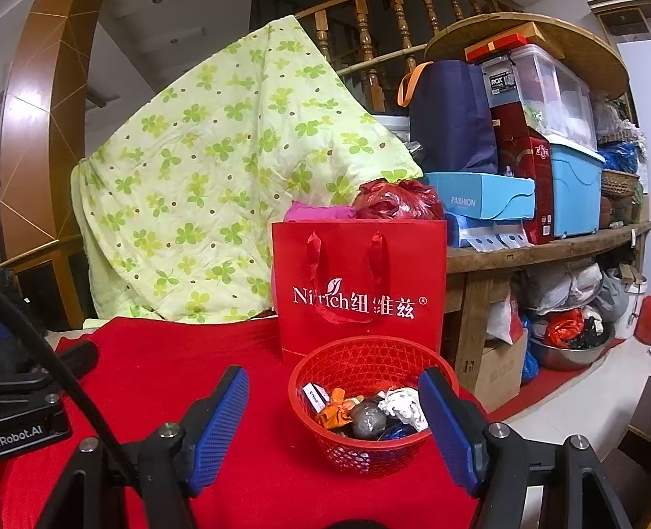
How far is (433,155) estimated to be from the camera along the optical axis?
2.507 feet

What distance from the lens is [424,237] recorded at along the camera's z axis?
46.4cm

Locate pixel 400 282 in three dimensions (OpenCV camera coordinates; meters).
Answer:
(0.127, 0.029, 0.501)

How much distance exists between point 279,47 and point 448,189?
1.021m

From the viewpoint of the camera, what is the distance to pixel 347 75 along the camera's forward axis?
129.2cm

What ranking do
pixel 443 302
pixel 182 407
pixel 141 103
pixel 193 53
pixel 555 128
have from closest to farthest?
pixel 443 302 < pixel 182 407 < pixel 555 128 < pixel 193 53 < pixel 141 103

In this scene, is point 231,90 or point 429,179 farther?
point 231,90

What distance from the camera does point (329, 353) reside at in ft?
1.571

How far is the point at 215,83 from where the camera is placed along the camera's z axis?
1112 mm

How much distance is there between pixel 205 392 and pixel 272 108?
0.976 meters

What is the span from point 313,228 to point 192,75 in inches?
44.58

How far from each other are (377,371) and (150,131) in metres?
1.310

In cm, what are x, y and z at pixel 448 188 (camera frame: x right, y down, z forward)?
(31.2, -20.0, 70.9)

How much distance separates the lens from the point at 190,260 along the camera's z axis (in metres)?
1.150

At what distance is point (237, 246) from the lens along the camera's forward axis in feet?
3.957

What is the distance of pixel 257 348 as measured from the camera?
0.775 m

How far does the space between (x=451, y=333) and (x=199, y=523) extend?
69.3cm

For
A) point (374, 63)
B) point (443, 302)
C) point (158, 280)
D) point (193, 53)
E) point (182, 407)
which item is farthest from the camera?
point (193, 53)

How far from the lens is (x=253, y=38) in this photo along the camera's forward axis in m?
1.115

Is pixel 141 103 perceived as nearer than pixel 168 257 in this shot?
No

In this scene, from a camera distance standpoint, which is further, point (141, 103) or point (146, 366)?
point (141, 103)

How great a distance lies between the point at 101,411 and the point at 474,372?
0.989 m

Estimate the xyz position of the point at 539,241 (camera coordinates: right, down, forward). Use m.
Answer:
(0.606, -0.078, 0.692)
